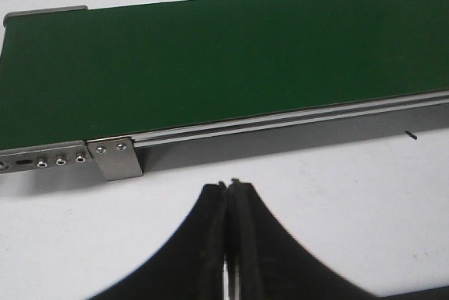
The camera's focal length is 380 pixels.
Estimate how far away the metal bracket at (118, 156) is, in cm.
31.4
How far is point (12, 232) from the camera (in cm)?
32.8
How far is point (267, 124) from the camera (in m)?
0.325
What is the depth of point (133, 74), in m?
0.335
